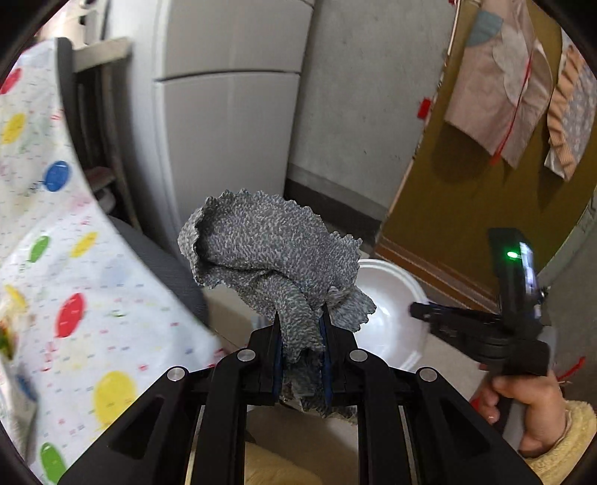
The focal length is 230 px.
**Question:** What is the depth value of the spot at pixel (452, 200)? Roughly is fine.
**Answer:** Approx. 63 centimetres.

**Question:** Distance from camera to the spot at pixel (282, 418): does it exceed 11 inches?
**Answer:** Yes.

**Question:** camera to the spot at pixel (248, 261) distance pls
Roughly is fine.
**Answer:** Approx. 10 centimetres.

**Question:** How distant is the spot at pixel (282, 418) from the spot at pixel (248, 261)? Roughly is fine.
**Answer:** Approx. 56 centimetres.

